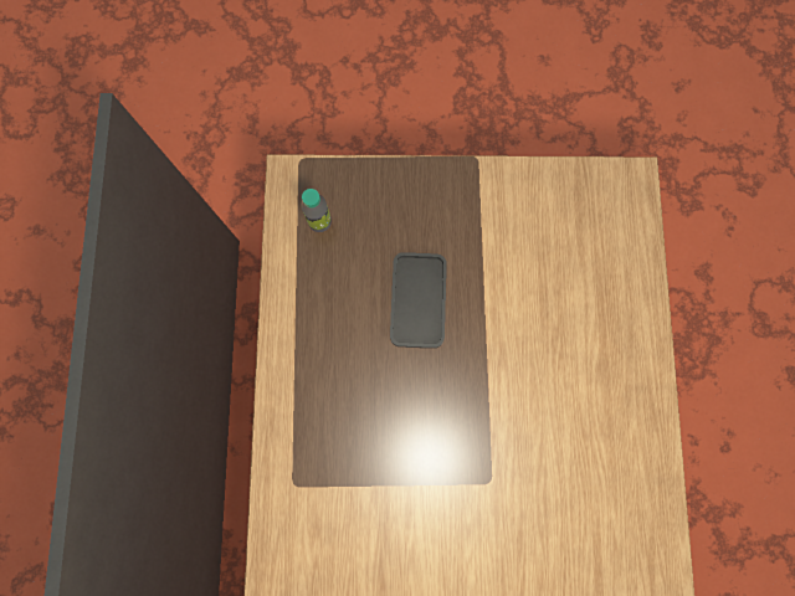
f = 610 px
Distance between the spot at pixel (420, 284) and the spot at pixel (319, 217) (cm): 22
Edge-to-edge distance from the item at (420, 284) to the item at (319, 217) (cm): 14
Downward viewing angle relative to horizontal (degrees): 79
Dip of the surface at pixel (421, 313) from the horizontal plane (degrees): 0
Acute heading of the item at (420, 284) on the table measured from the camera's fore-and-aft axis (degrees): 1
